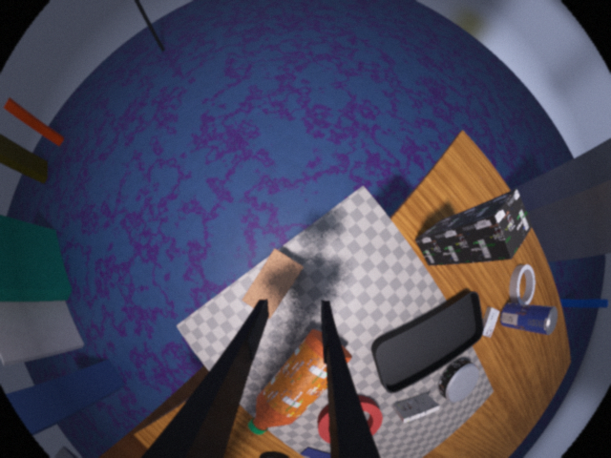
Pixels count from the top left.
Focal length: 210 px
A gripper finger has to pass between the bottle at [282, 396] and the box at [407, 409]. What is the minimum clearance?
6.0 in
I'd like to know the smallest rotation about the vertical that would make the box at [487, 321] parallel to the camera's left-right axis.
65 deg
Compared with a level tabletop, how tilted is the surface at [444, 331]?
0 deg
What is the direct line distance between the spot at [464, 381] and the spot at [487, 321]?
4.9 in
